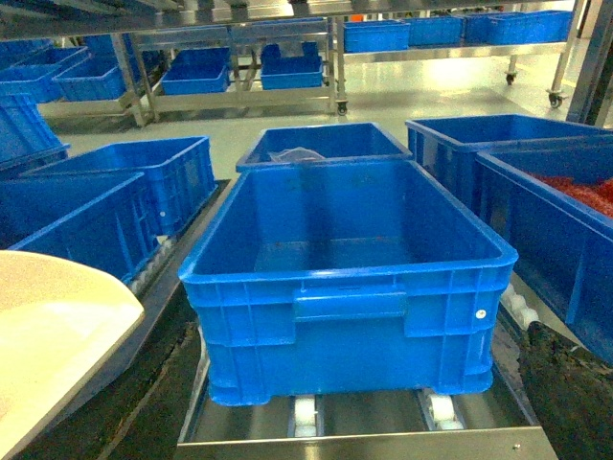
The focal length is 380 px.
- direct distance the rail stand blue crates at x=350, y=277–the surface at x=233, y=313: 11.7 centimetres.
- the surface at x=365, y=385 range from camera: 41.0 centimetres.
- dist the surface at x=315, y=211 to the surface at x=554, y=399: 69.8 centimetres.
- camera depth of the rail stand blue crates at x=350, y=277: 34.3 centimetres.
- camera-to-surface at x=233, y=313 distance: 36.3 centimetres.
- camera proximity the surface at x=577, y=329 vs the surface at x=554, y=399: The surface at x=554, y=399.
